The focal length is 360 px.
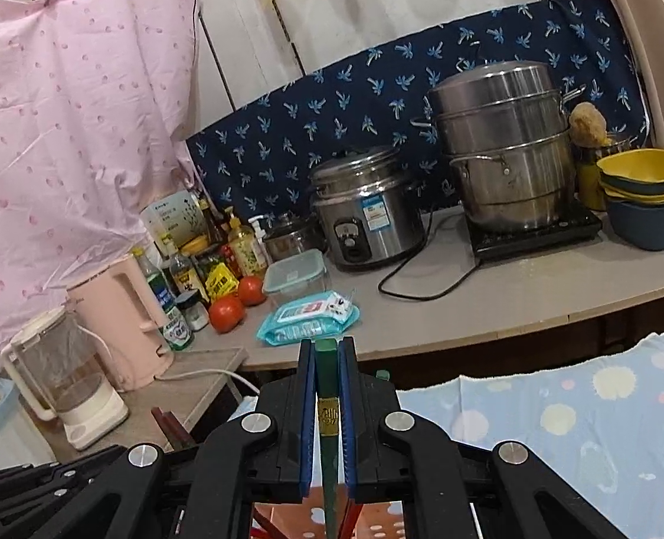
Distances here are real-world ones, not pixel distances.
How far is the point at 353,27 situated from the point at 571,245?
88.1cm

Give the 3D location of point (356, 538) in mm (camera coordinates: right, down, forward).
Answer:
(19, 201, 219)

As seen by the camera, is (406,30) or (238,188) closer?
(406,30)

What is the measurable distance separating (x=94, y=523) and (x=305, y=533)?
252 mm

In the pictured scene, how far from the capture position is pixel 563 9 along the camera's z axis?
64.7 centimetres

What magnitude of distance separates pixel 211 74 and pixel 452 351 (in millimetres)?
1186

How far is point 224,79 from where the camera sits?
112.8 centimetres

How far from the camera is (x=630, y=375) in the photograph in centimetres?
32.8

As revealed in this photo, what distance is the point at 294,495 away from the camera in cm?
6.5

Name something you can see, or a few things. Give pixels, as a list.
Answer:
- green chopstick [329,478]

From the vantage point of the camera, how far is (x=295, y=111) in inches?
39.99

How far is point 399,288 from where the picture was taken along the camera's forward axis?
0.724 meters

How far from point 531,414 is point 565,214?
45.5 centimetres

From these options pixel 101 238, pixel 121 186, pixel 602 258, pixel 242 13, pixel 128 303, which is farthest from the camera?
pixel 242 13

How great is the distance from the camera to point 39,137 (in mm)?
633

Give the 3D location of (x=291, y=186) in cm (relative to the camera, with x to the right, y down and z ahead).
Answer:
(-13.1, -26.6, 115.4)

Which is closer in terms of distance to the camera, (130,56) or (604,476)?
(604,476)

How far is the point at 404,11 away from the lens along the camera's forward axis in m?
0.895
